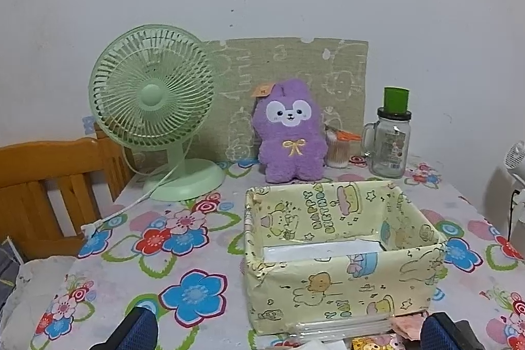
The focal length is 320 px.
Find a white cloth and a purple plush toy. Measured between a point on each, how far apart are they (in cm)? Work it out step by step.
White cloth: pixel (39, 281), depth ≈ 48.8 cm
Purple plush toy: pixel (285, 118), depth ≈ 60.0 cm
Difference across the image ≈ 59.3 cm
Depth difference = 60.0 - 48.8 = 11.2 cm
Straight-line distance = √(difference across the image² + depth difference²) = √(59.3² + 11.2²) = 60.3 cm
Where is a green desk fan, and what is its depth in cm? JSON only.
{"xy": [150, 83], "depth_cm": 41.6}
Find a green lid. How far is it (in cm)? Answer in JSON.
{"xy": [396, 97], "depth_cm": 56.5}
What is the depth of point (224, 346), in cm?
30.5
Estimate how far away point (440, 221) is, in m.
0.499
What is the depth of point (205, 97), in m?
0.476
